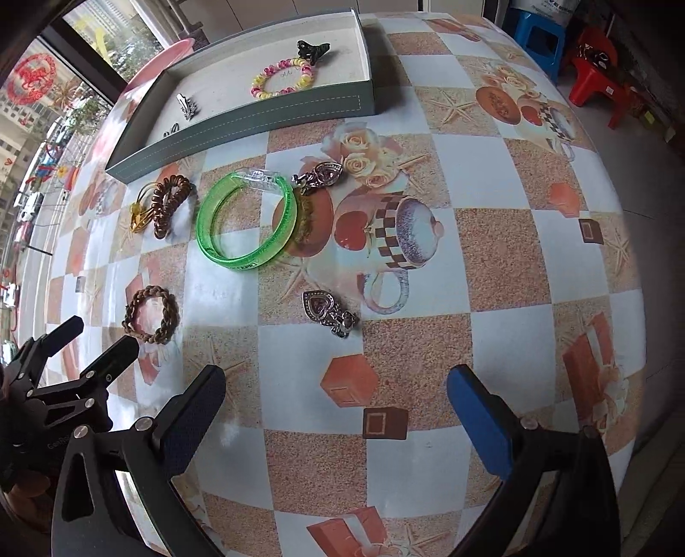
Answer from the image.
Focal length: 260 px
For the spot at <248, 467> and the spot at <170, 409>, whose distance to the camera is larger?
In this photo, of the spot at <248, 467> and the spot at <170, 409>, the more distant one is the spot at <248, 467>.

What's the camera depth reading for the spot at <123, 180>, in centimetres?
Looking through the camera, the spot at <123, 180> is about 21.0cm away.

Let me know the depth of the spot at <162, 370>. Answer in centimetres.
The depth of the spot at <162, 370> is 16.6cm.

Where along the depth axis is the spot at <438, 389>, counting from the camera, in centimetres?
Relative to the camera, the spot at <438, 389> sits at a depth of 13.4cm.

